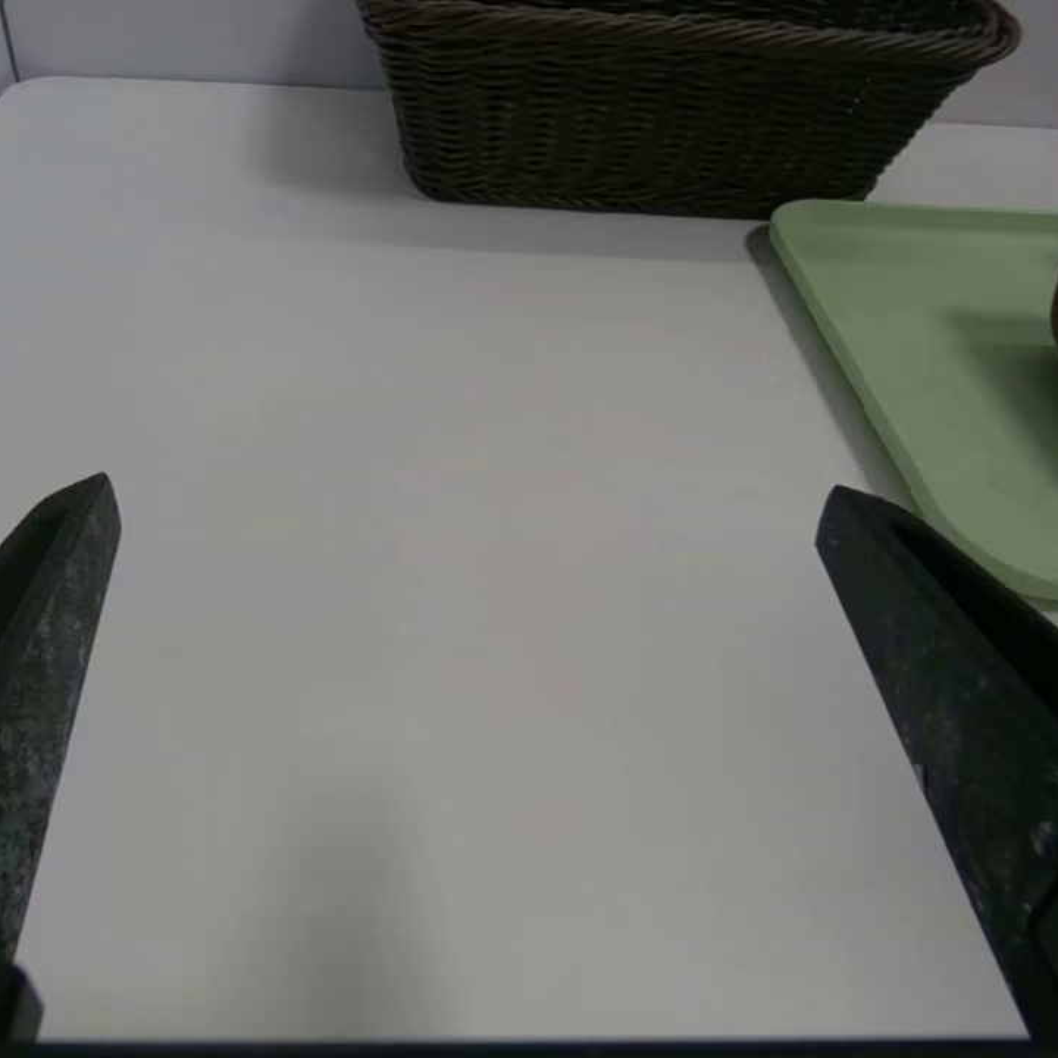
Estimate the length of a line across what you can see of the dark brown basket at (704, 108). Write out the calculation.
True size ≈ 24.6 cm
Edge pixels: (396, 109), (936, 109)
Size in pixels = 936 - 396 = 540 px
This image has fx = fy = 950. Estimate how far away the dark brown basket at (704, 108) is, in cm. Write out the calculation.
Depth = focal length · true size / size in pixels = 950 · 24.6 / 540 = 43.3 cm
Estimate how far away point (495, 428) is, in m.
0.347
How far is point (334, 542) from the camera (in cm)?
30.0
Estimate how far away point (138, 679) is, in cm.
25.9
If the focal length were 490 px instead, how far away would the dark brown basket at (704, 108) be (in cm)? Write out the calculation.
Depth = focal length · true size / size in pixels = 490 · 24.6 / 540 = 22.3 cm
